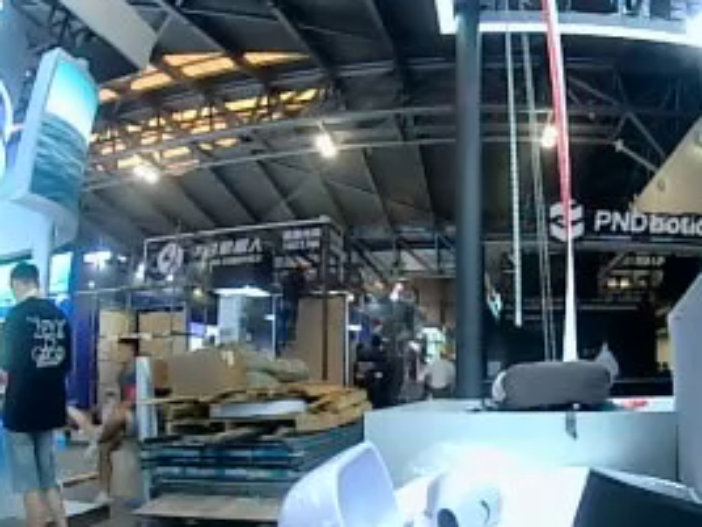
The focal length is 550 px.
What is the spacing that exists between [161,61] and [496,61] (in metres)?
3.296

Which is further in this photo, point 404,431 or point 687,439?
point 404,431

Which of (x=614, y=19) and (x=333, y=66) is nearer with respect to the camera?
(x=614, y=19)

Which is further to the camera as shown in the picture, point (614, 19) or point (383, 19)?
point (383, 19)

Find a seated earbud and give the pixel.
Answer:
(464,502)

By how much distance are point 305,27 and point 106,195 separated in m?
3.240

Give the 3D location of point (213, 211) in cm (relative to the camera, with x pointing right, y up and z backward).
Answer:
(-163.9, 65.7, -643.1)

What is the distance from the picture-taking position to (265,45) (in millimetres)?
5051

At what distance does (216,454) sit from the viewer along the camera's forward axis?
9.776 ft

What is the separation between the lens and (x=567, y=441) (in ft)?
4.186

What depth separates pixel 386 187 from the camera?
238.88 inches

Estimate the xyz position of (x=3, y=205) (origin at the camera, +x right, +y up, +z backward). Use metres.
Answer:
(-2.268, 0.485, -3.073)

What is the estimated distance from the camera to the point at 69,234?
349.3 centimetres

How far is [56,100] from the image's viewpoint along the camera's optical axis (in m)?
3.004

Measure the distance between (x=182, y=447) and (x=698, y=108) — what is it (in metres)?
5.146

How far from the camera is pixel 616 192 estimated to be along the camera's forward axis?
569.2 centimetres

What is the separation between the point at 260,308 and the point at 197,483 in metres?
2.447

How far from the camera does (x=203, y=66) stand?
5.302 m
